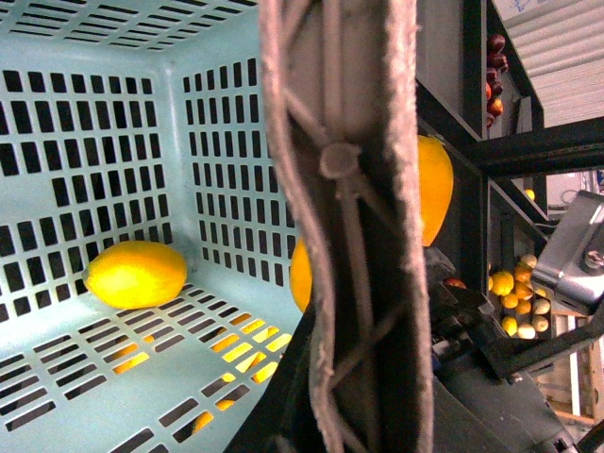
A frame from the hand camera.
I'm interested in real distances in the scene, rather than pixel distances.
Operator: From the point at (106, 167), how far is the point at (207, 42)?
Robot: 12.2 cm
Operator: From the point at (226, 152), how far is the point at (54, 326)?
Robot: 18.6 cm
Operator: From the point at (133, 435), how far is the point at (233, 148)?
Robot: 19.9 cm
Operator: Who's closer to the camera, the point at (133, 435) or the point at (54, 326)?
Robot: the point at (133, 435)
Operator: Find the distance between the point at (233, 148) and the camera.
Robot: 29.0 cm
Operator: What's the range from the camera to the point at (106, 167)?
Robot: 29.1 cm
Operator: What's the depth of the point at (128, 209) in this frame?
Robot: 31.2 cm
